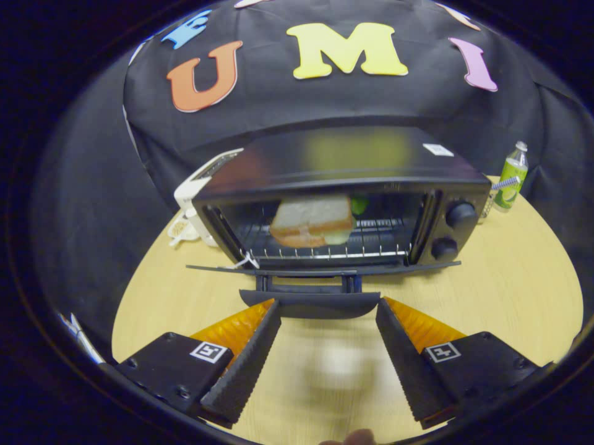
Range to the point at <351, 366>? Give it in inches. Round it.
6 in or so.
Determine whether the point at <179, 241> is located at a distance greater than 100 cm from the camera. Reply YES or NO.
NO
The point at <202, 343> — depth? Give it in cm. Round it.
The point at <202, 343> sits about 7 cm away.
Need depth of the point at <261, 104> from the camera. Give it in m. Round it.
It's 0.53 m away.
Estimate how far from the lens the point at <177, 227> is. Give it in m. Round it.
Somewhere near 0.49 m.
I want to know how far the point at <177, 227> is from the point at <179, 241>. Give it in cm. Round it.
Close to 6 cm.
